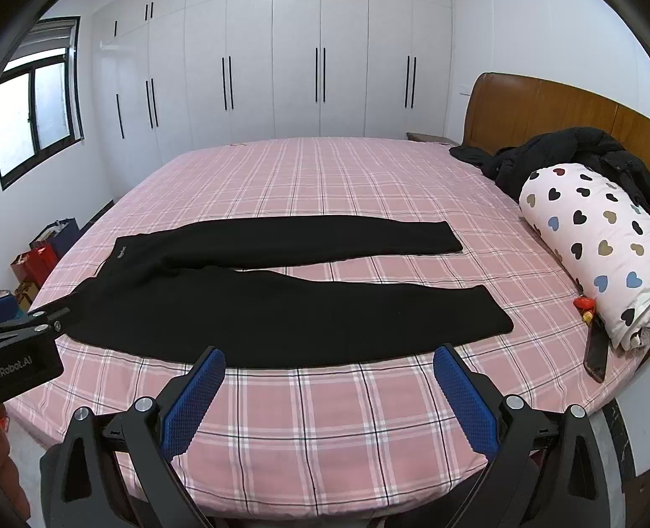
Please compare the surface at (168, 348) and the surface at (519, 154) and say which is nearer to the camera.
=> the surface at (168, 348)
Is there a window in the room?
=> Yes, there is a window on the left side of the room.
what depth is the surface at (333, 156) at
A rough figure will do. Spell it out.
=> one hundred two centimetres
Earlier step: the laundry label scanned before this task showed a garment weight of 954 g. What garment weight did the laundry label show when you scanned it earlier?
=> The label showed a garment weight of 954 g.
Give the depth of the bed at (329, 414) relative to the camera. A rough figure will do. Spell it out.
=> twenty-six centimetres
Check: the surface at (240, 77) nearer than 60 centimetres to camera?
=> no
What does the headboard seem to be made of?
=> The headboard seems to be made of brown wood.
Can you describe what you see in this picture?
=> Your two gripper arms with blue pads reach toward a bed with a pink plaid sheet, where a pair of black pants is laid out near a heart-patterned pillow, with white wardrobes along the back wall.
